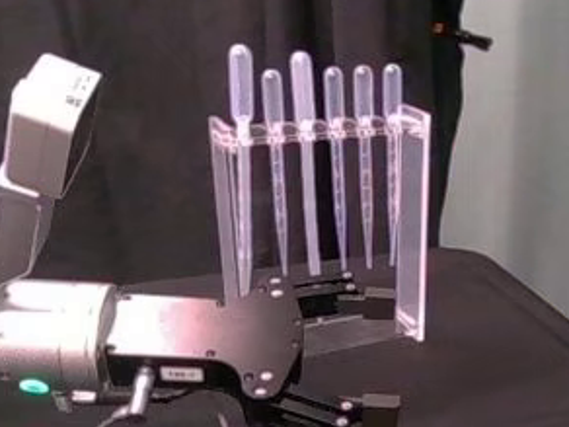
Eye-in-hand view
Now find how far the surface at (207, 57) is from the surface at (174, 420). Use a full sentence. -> The distance of the surface at (174, 420) from the surface at (207, 57) is about 28.4 in.
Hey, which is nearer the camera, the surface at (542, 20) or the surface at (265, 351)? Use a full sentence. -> Of the surface at (542, 20) and the surface at (265, 351), the shallower in depth is the surface at (265, 351).
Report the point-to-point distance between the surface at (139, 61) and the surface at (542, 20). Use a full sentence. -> distance from the surface at (139, 61) to the surface at (542, 20) is roughly 24.1 in
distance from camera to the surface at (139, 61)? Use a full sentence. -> Relative to the camera, the surface at (139, 61) sits at a depth of 47.4 in.
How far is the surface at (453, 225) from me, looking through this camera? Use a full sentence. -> As far as I can tell, the surface at (453, 225) is 64.6 in from the camera.
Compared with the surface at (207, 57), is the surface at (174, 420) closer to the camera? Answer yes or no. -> yes
